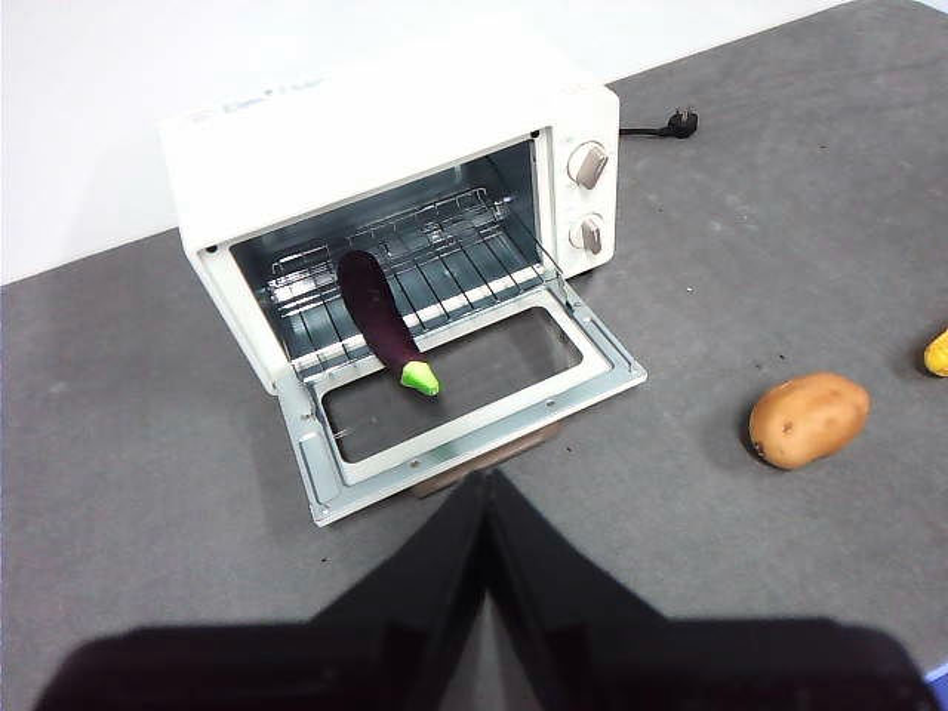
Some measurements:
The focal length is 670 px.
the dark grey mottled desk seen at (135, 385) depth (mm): 682
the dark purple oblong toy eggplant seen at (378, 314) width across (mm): 33
